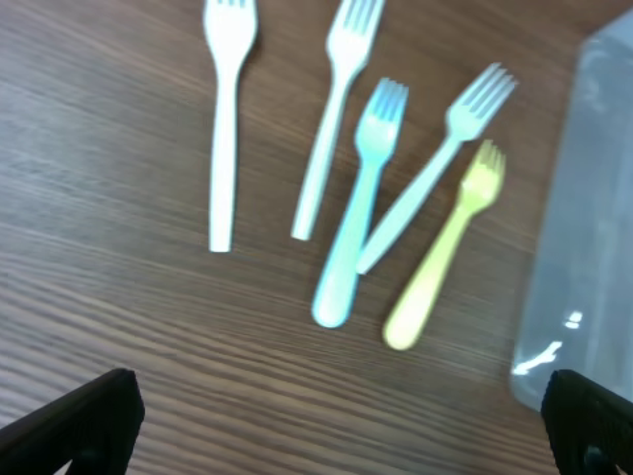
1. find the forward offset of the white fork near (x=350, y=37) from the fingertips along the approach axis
9.2 inches.
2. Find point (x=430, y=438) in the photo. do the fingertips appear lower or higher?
Higher.
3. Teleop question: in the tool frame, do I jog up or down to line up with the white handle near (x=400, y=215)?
Down.
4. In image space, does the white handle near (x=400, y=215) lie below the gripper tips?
No.
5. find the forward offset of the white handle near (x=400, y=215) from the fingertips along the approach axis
7.2 inches.
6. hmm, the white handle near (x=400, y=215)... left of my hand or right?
Right.
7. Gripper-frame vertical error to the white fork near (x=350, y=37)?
2.6 inches up.
